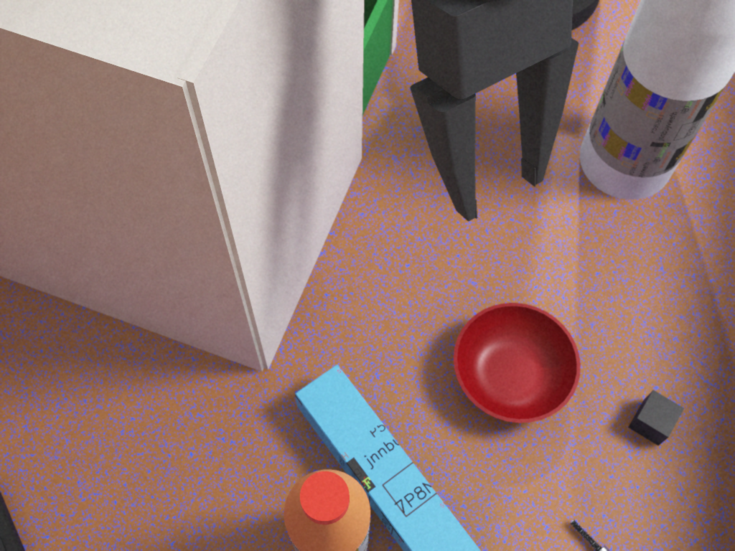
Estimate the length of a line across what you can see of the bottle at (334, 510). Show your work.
Real size ~ 5.6 cm
Opposite edges: (284, 510), (370, 510)
Size in the image = 370 - 284 = 86 px
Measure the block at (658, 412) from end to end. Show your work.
Real size ~ 3.7 cm
Opposite edges: (644, 437), (667, 398)
Size in the image = sqrt((667 - 644)**2 + (437 - 398)**2) = 45 px
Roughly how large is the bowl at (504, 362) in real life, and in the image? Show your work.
Real size ~ 10.4 cm
Opposite edges: (453, 362), (580, 362)
Size in the image = 580 - 453 = 127 px
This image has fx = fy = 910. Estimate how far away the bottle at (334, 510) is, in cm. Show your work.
Depth = focal length * real size / size in the image = 910 * 5.6 / 86 = 59.3 cm
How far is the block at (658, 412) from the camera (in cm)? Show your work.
Depth = focal length * real size / size in the image = 910 * 3.7 / 45 = 74.8 cm
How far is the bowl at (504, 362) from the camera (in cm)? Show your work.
Depth = focal length * real size / size in the image = 910 * 10.4 / 127 = 74.5 cm
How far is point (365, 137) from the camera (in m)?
0.875
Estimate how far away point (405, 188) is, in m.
0.852
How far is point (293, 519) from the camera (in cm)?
58.6
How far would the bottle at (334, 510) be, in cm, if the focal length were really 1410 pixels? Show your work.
Depth = focal length * real size / size in the image = 1410 * 5.6 / 86 = 91.8 cm
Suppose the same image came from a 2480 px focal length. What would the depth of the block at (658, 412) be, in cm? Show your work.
Depth = focal length * real size / size in the image = 2480 * 3.7 / 45 = 203.9 cm
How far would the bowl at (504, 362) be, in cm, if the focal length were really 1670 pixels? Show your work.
Depth = focal length * real size / size in the image = 1670 * 10.4 / 127 = 136.8 cm
